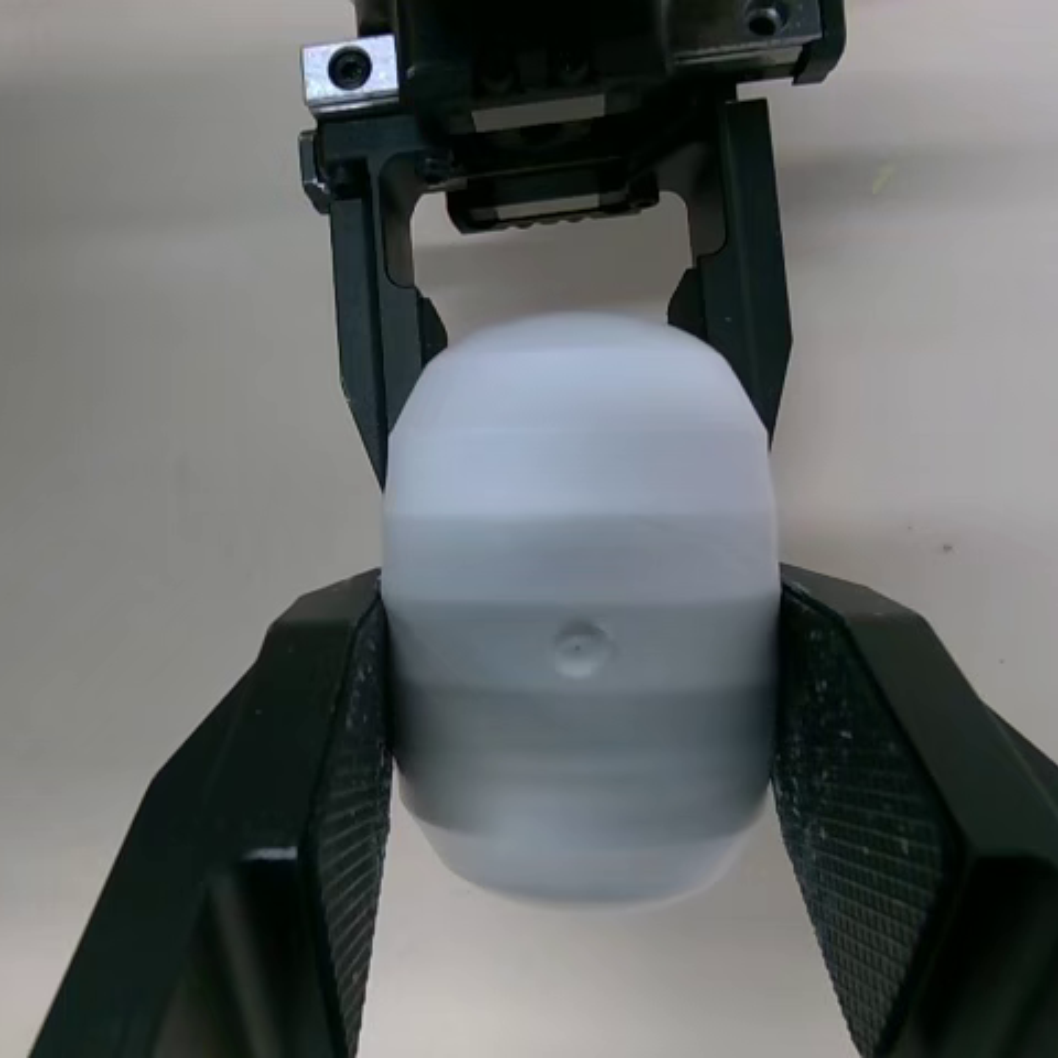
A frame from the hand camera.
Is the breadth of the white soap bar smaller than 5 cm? yep
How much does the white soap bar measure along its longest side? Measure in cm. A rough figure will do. 6 cm
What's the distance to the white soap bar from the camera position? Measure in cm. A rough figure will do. 8 cm
